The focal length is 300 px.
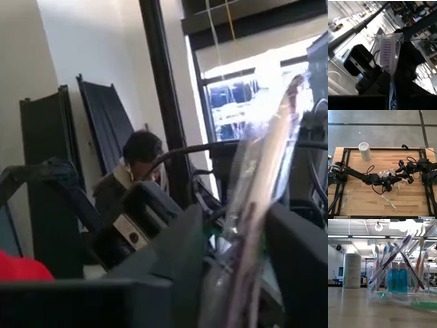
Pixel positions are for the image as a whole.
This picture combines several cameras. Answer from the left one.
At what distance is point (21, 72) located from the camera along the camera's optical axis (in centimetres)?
227.3

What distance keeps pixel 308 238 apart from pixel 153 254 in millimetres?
39

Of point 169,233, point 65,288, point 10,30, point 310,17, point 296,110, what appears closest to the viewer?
point 65,288

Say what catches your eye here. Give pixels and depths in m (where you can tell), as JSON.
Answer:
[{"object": "wrapped toothbrush", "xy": [262, 164], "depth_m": 0.096}, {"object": "wrapper", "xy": [231, 239], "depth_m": 0.094}, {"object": "person", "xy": [135, 169]}]

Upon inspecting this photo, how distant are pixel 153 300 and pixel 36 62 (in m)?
2.471

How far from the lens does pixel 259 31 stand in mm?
2864

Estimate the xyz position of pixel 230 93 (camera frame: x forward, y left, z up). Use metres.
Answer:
(3.082, -0.724, 0.758)

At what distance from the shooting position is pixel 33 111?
2337 mm

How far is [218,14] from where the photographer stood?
9.626 ft

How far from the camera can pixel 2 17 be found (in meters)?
2.257

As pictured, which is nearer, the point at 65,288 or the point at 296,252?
the point at 65,288

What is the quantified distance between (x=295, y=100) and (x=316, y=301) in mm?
71

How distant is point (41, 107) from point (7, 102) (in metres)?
0.244

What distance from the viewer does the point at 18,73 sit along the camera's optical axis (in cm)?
227.9

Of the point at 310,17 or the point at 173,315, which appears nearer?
the point at 173,315

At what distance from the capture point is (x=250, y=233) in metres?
0.093

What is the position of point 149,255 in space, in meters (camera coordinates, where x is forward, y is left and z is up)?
(0.068, 0.003, -0.021)

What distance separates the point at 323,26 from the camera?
8.642 ft
